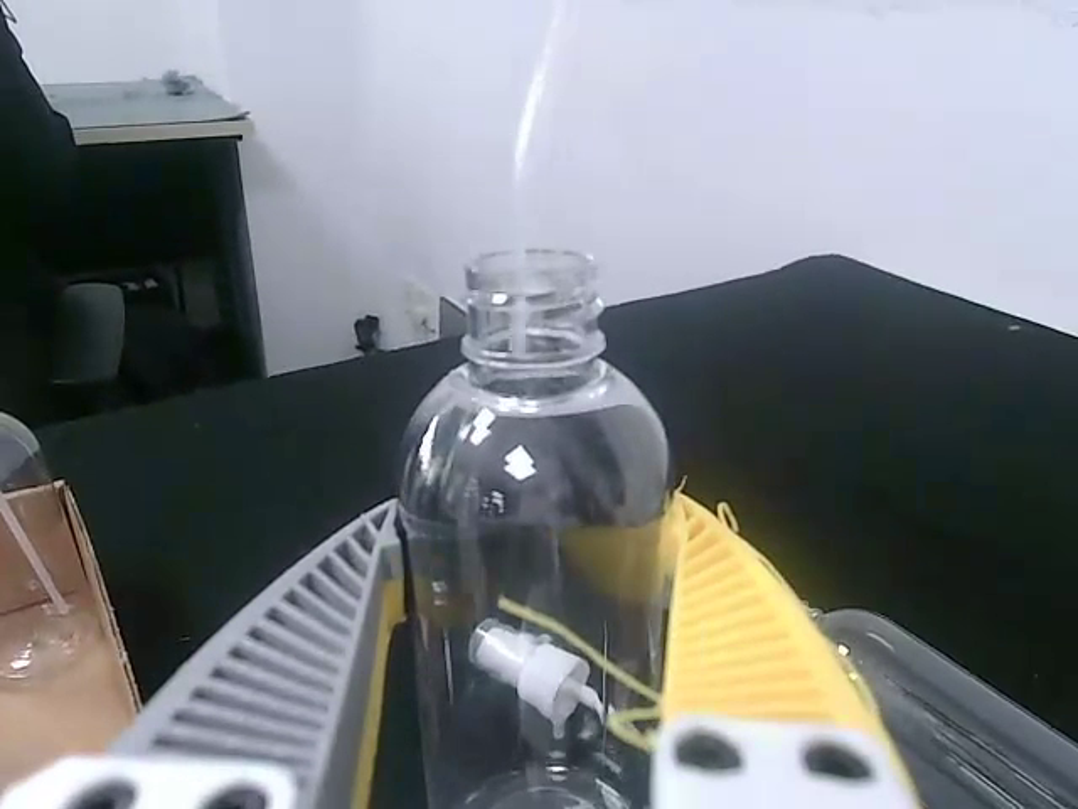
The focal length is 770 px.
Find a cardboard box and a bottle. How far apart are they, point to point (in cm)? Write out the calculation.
Cardboard box: pixel (69, 712), depth ≈ 26.8 cm
Bottle: pixel (536, 476), depth ≈ 10.4 cm
Offset across the image ≈ 18.8 cm
Depth offset = 26.8 − 10.4 = 16.4 cm
Straight-line distance = √(offset across the image² + depth offset²) = √(18.8² + 16.4²) = 24.9 cm
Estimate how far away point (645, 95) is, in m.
0.966
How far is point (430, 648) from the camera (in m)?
0.117
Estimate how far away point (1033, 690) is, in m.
0.297
